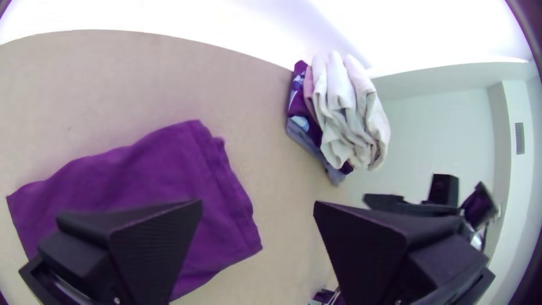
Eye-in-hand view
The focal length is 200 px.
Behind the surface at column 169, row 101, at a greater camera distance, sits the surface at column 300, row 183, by 19.8 cm.
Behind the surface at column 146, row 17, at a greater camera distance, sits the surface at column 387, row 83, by 82.9 cm.
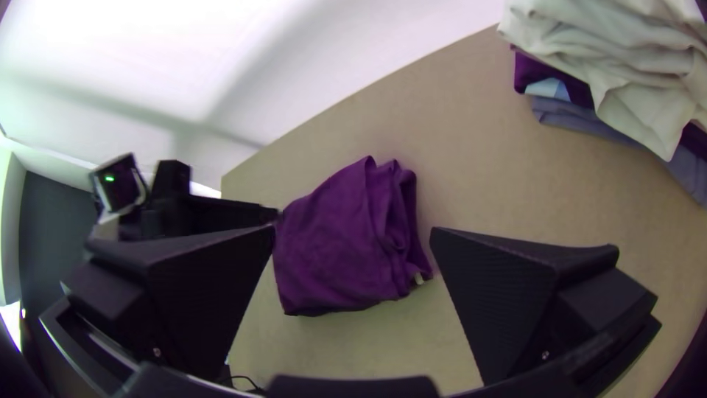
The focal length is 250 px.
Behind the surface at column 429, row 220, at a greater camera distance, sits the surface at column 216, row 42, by 8.4 cm.
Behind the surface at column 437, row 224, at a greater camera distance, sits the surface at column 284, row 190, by 23.2 cm.
